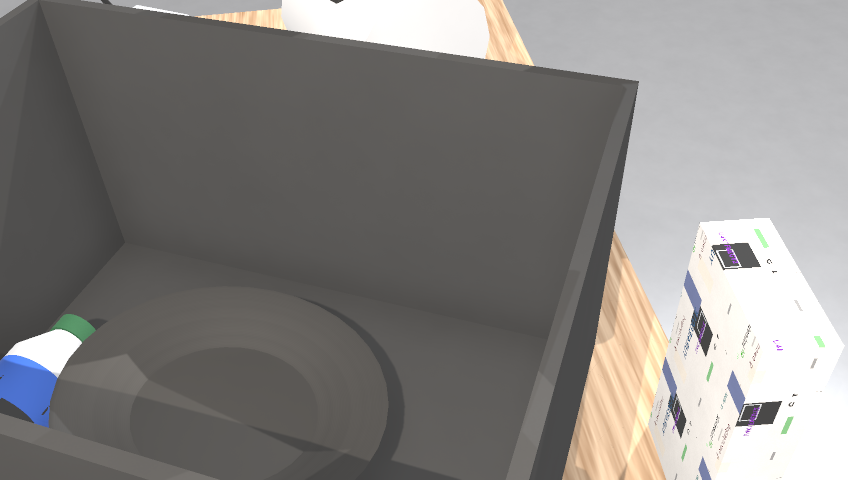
- distance the box located at x=741, y=358 to the plate located at x=228, y=387: 12 inches.
- distance the spot at x=738, y=428 to the spot at x=0, y=6: 100 inches.
- distance the spot at x=350, y=423 to the spot at x=318, y=137: 7 inches.
- distance the spot at x=370, y=284 to the spot at x=209, y=7: 76 inches.
- viewer distance to the box located at x=741, y=358: 15 inches.
- distance camera to the plate located at x=228, y=387: 21 inches.
- distant one of the spot at x=209, y=7, the spot at x=629, y=191: The spot at x=209, y=7.
- the spot at x=370, y=284 depth estimate: 25 inches.
